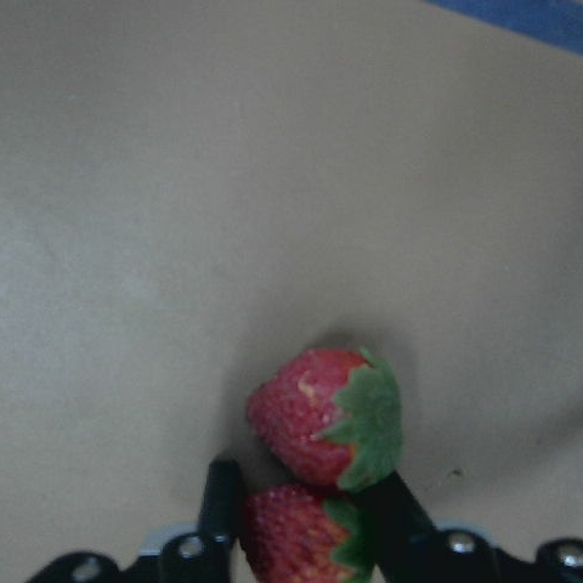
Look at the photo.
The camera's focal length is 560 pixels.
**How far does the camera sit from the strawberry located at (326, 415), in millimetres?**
It's 115 millimetres away.

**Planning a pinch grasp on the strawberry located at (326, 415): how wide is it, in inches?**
roughly 1.2 inches

